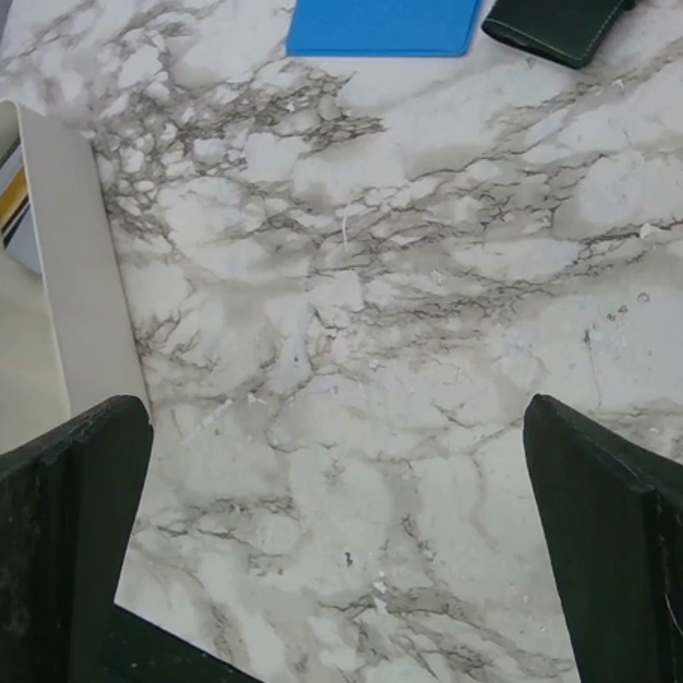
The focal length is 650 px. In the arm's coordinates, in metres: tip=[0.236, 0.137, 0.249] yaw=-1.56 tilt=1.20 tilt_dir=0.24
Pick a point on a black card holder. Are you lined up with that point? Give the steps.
Black card holder: pixel (562, 3)
Spot straight below the gripper: (575, 462)
Gap right in the picture: about 0.024 m
Gap up in the picture: about 0.262 m
Picture right, in the arm's axes = (cos(yaw), sin(yaw)) = (cos(-1.56), sin(-1.56)) = (0.011, -1.000)
Picture up, in the arm's axes = (-sin(yaw), cos(yaw)) = (1.000, 0.011)
Move = gap right * picture right + gap up * picture up = 0.024 * (0.011, -1.000) + 0.262 * (1.000, 0.011) = (0.262, -0.021) m
Target = tip + move = (0.236, 0.137) + (0.262, -0.021) = (0.498, 0.116) m
Length of the move = sqrt(0.262^2 + (-0.021)^2) = 0.263 m
Lined up (within 0.02 m)? 0.263 >= 0.02, so no
